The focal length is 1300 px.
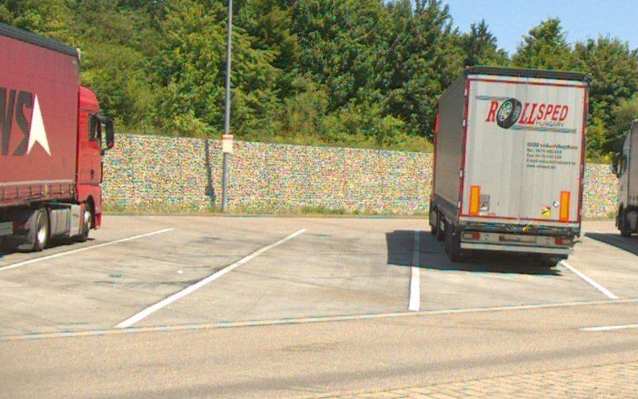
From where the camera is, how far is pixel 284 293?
20.5 m

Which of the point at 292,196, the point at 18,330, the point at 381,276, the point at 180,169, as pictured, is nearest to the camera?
the point at 18,330

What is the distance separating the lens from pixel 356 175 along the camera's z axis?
53642 mm

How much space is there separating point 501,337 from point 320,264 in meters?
11.8

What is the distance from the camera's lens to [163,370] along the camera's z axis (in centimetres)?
1163

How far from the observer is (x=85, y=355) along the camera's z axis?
1286 cm

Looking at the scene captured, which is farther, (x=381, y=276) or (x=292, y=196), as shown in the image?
(x=292, y=196)

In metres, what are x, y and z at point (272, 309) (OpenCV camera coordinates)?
(-0.63, 1.46, 18.20)

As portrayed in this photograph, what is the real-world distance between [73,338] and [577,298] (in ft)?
33.1

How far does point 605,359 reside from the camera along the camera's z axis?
12.5m

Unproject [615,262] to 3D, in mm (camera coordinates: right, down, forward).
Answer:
(7180, 1455, 30982)

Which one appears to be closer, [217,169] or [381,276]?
[381,276]

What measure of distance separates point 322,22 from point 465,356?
150 feet

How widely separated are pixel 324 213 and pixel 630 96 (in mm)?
27057

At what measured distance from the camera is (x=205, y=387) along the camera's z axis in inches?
409

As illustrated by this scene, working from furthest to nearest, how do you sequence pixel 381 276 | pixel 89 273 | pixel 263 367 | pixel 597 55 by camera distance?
1. pixel 597 55
2. pixel 381 276
3. pixel 89 273
4. pixel 263 367

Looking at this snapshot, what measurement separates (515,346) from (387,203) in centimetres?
4081

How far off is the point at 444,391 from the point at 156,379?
268 centimetres

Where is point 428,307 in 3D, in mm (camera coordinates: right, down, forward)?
(1645, 1542, 19435)

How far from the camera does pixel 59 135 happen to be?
89.5ft

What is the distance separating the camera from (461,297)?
21011mm

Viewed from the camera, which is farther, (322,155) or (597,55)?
(597,55)

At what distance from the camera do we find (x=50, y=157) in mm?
26798
